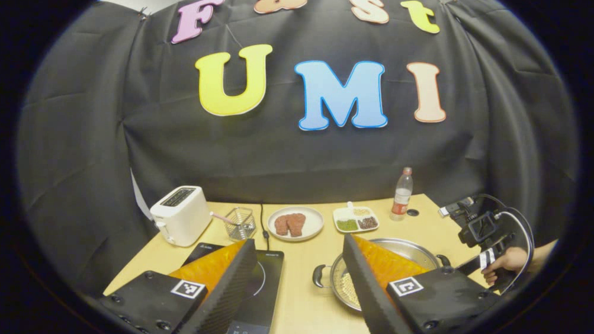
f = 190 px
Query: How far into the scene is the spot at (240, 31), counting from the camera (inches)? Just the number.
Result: 23.6
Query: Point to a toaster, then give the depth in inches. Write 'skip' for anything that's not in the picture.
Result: (180, 215), 19.8 inches
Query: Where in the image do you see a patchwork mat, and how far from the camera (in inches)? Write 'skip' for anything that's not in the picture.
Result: skip
